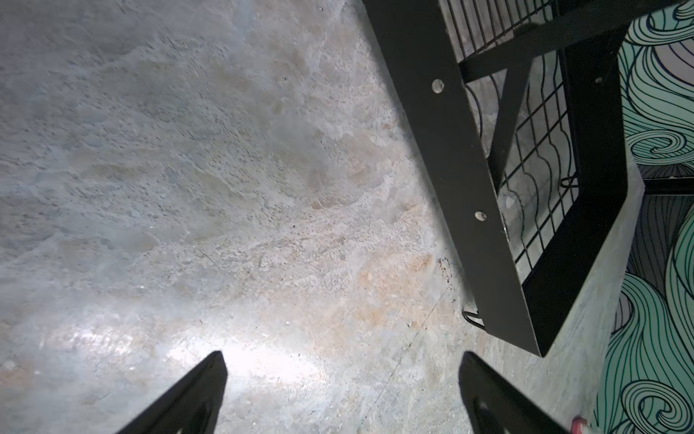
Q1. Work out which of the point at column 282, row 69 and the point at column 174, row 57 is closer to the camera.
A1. The point at column 174, row 57

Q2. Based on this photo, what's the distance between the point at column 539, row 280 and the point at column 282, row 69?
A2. About 34.0 cm

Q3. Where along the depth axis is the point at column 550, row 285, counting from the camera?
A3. About 27.7 cm

